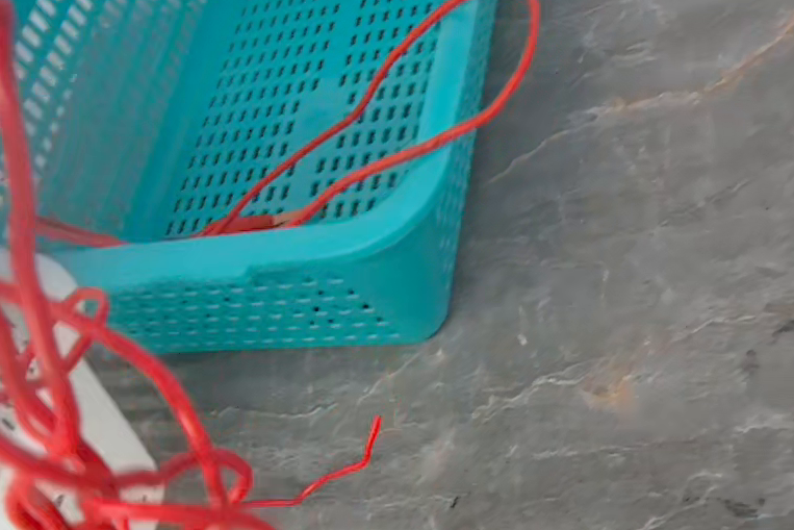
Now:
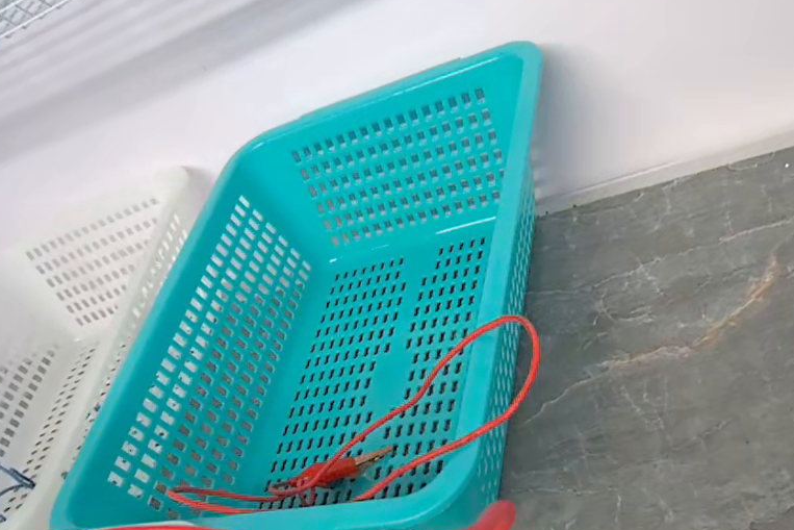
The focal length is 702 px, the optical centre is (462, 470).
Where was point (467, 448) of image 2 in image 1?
[432, 159]
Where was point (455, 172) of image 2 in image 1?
out of view
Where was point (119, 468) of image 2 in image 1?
out of view
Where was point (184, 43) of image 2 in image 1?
out of view
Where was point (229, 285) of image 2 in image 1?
out of view
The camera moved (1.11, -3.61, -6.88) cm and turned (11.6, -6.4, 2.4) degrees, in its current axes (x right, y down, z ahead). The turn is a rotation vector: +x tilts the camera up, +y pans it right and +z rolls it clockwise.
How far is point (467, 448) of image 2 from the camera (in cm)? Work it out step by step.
Match in image 1: (432, 159)
Lens distortion: small, but non-square pixels can throw off triangulation
Depth by eye ≈ 29.7 cm
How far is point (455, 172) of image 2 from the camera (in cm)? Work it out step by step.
Match in image 1: out of view, so can't triangulate
Depth by eye ≈ 53.2 cm
